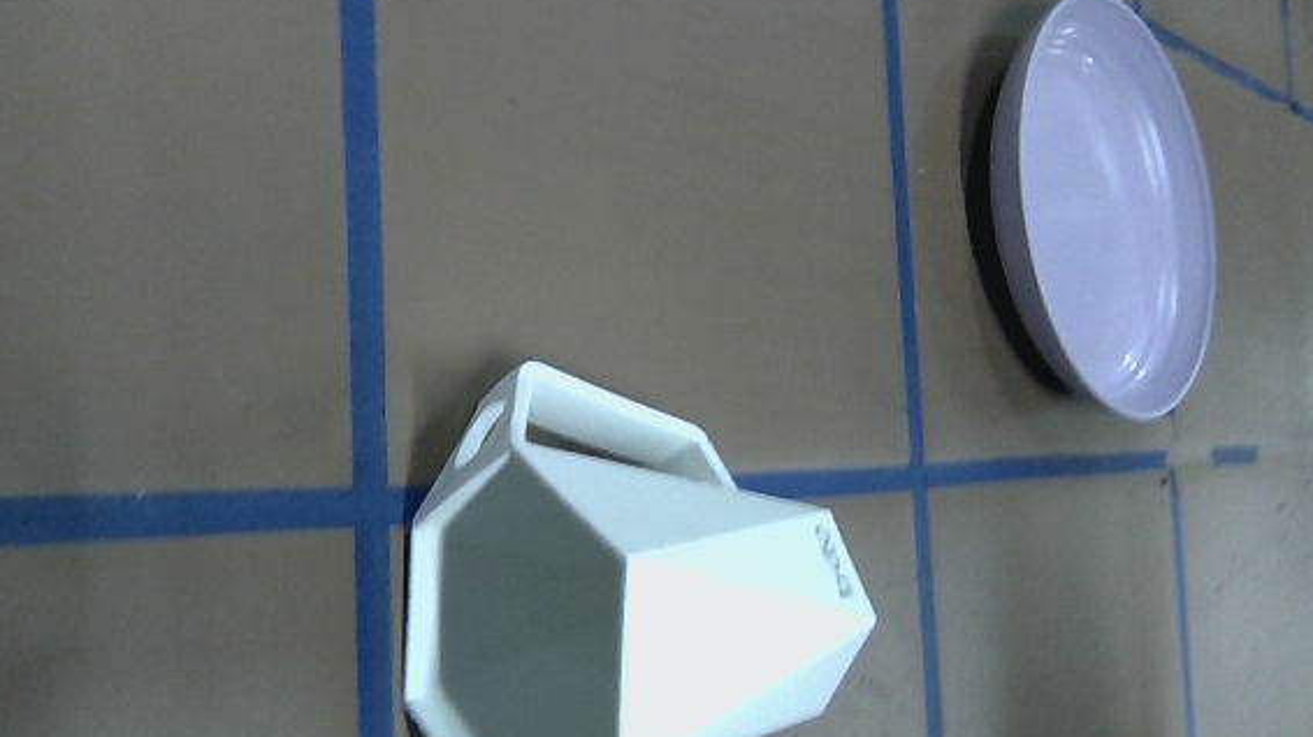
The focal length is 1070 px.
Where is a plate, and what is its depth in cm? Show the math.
Location: (1103, 207)
Edges: (1060, 0), (1144, 420)
Size in pixels = √((1144 − 1060)² + (420 − 0)²) = 428 px
True size ≈ 19.3 cm
Distance = focal length × true size / size in pixels = 1070 × 19.3 / 428 = 48.2 cm
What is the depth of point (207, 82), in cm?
24.5
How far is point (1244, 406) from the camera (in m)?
0.652
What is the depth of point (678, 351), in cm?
33.8
